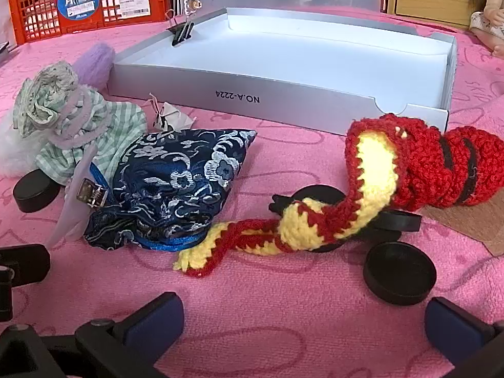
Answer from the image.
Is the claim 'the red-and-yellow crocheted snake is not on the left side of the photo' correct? yes
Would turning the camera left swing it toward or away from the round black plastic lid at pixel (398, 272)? away from
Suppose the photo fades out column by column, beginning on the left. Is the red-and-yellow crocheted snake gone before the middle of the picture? no
